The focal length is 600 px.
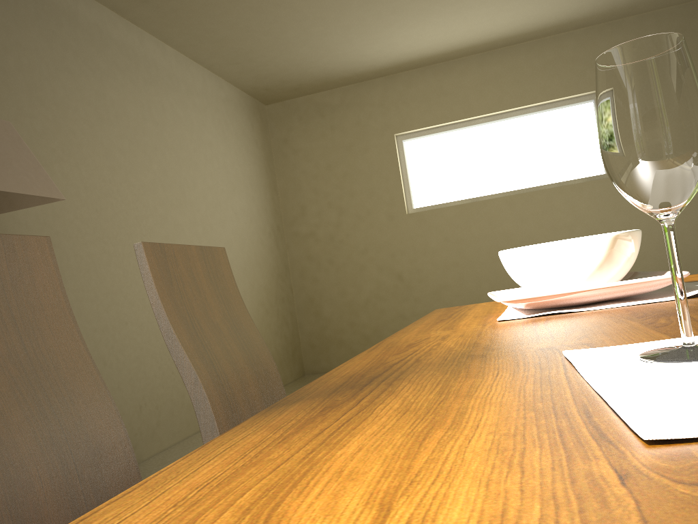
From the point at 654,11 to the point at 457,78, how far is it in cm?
187

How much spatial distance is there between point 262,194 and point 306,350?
1.74 m

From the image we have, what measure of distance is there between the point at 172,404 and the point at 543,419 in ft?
13.4

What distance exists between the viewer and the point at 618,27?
5714 millimetres

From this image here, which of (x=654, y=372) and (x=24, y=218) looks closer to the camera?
(x=654, y=372)

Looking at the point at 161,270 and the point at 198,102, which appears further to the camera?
the point at 198,102

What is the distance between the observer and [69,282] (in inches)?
133

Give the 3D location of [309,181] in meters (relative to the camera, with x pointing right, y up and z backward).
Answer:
(-0.42, 0.88, -6.55)

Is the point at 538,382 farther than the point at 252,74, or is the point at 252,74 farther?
the point at 252,74

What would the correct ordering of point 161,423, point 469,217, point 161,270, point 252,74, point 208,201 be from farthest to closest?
point 469,217
point 252,74
point 208,201
point 161,423
point 161,270

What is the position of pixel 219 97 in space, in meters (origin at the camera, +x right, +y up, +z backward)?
(-1.20, 1.51, -5.57)

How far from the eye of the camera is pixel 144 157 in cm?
426

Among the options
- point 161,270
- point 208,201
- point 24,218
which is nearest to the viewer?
point 161,270

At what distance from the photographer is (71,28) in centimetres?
372

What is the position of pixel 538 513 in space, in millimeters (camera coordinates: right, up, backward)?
(68, -90, -217)

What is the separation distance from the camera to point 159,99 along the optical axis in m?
4.58

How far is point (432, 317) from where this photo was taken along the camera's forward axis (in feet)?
4.18

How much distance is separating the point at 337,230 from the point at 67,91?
3336 mm

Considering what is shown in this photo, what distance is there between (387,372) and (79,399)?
440 mm

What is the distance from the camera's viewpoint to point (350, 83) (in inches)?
251

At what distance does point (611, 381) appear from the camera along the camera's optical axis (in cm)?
40

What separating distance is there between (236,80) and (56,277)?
17.3 feet

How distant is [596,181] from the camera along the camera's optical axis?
5770 millimetres
